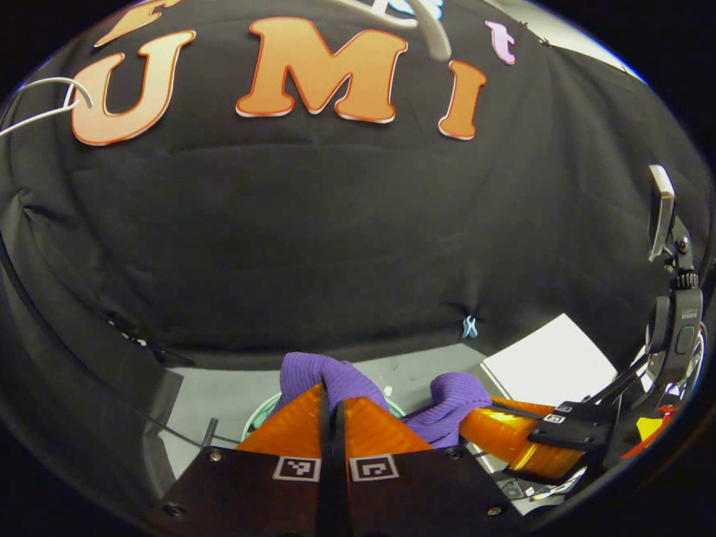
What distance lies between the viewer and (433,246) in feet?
2.72

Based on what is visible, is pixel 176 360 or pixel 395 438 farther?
pixel 176 360

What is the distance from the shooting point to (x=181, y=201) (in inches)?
18.63

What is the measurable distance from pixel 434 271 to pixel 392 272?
17.6 centimetres

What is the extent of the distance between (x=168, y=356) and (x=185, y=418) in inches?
12.06

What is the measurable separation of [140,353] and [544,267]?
1.66 meters

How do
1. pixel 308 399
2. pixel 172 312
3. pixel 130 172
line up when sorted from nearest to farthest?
pixel 308 399
pixel 130 172
pixel 172 312

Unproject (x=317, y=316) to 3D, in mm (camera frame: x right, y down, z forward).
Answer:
(-136, 185, 868)

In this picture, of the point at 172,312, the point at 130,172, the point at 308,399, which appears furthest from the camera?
the point at 172,312

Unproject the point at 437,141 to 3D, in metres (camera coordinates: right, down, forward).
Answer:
(0.223, -0.386, 0.606)

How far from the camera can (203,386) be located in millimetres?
834

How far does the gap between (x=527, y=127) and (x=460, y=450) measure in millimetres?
1032

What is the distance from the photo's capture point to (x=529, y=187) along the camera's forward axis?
79.6 cm

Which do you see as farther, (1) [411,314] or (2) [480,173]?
(1) [411,314]

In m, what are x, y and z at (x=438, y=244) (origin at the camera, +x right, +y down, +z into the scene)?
(0.267, -0.090, 0.832)

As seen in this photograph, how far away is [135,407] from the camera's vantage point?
1.869ft

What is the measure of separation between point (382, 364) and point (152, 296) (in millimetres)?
981

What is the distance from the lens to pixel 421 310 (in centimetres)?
103.9

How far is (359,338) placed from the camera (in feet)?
3.44

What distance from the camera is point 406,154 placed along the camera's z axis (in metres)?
0.60

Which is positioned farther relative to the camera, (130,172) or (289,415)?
(130,172)

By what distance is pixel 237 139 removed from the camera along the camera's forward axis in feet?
1.43

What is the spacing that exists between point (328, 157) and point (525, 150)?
28.24 inches
